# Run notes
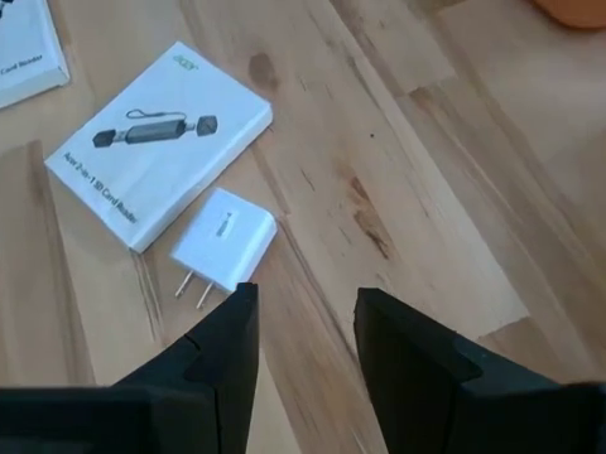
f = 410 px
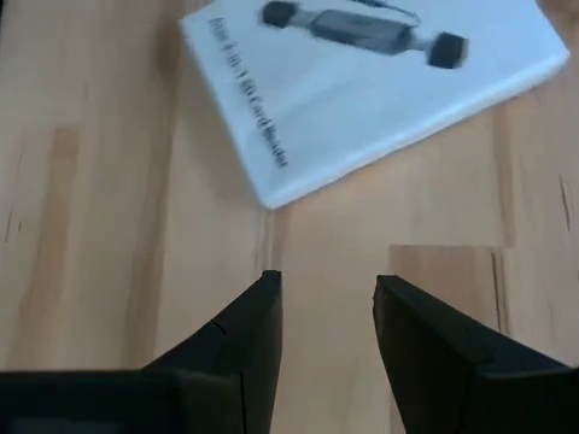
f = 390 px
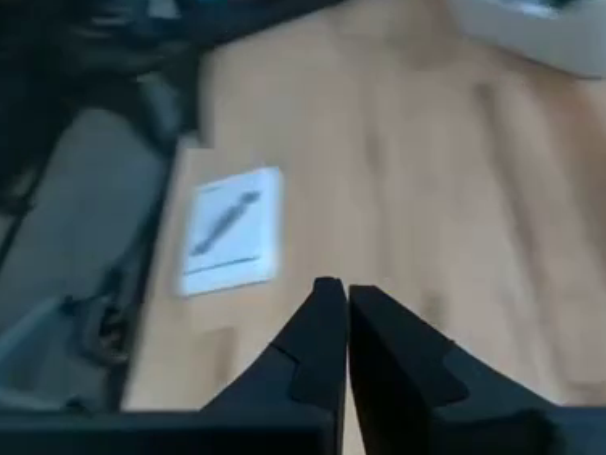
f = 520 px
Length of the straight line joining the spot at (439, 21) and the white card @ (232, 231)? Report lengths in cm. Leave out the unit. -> 31.6
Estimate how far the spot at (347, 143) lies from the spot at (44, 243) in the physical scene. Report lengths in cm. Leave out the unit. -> 188.2
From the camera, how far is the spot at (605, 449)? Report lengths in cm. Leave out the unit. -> 3.6
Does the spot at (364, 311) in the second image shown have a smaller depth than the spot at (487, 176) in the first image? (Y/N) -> Y
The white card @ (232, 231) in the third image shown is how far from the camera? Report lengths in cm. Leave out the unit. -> 46.2
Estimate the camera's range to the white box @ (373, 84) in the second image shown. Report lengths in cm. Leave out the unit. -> 13.9
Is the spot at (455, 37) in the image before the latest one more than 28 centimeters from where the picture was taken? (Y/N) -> N
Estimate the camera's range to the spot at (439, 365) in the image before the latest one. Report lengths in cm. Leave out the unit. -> 6.6
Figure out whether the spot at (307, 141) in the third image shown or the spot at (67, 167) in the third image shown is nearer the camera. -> spot at (307, 141) in the third image shown
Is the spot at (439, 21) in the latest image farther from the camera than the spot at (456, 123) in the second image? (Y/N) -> Y
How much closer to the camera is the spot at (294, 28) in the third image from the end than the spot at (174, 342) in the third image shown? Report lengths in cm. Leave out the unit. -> 15.3
